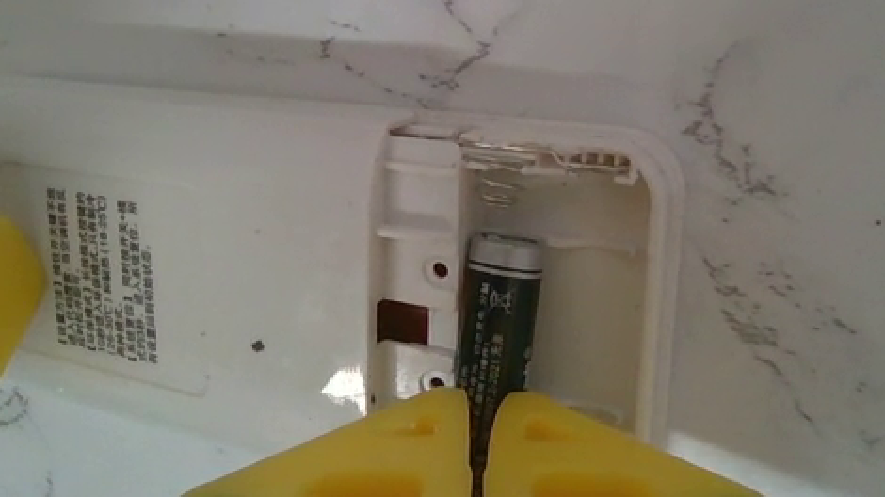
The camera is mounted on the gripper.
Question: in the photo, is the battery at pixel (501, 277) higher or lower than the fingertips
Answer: Higher.

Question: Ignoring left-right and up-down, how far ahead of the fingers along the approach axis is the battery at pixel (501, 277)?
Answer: Around 7 millimeters.

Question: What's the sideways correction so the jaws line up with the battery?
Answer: Right: 3 millimeters.

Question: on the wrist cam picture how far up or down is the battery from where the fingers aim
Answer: Up: 18 millimeters.

